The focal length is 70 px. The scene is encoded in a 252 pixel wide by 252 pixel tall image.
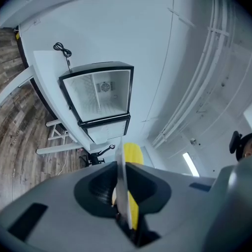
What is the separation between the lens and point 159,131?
3.09 meters

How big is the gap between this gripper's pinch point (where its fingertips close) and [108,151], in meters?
2.54

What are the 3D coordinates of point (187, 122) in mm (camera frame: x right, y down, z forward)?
(1889, -98, 1935)

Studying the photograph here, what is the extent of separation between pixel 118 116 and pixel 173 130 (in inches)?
73.38

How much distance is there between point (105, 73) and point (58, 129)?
4.547 feet

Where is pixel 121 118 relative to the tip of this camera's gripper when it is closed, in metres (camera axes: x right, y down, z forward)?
(-0.045, -0.118, 0.558)

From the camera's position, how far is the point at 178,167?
2.23 metres

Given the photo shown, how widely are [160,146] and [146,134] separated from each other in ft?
2.68

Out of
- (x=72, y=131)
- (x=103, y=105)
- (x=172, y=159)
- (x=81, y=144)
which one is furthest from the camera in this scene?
(x=172, y=159)

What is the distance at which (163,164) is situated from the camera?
250.0 centimetres

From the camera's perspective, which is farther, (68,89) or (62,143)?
(62,143)

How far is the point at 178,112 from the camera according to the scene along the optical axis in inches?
64.43

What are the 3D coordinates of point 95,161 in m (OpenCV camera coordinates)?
(-0.861, 1.013, 1.878)

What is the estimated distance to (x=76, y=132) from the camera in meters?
0.52

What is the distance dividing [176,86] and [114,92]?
5.476ft

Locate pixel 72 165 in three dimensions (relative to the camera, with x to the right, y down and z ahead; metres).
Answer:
(-1.181, 0.878, 1.314)

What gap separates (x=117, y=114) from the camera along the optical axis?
678 mm

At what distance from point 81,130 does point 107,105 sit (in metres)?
0.36

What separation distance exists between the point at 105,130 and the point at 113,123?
14.7cm

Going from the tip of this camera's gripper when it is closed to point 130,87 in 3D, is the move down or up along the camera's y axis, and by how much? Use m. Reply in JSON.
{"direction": "up", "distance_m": 0.336}

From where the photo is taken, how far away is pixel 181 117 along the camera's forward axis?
5.080 ft

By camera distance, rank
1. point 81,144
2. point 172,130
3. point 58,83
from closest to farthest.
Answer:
point 58,83
point 81,144
point 172,130

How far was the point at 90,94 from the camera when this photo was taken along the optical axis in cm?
63.9

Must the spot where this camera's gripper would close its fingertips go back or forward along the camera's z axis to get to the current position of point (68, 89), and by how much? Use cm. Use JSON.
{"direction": "forward", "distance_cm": 25.5}

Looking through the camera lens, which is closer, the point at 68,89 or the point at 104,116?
the point at 68,89

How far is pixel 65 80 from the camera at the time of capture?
317mm

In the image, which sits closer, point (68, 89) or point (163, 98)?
point (68, 89)
